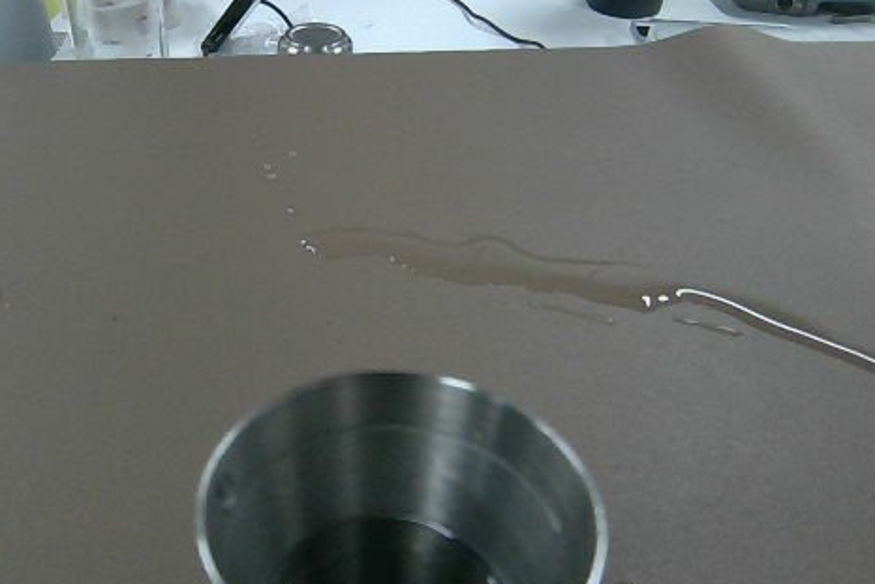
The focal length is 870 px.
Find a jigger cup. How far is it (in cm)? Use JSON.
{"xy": [400, 532], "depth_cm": 19.8}
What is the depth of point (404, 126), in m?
0.43
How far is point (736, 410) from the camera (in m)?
0.28
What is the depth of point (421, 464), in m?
0.20
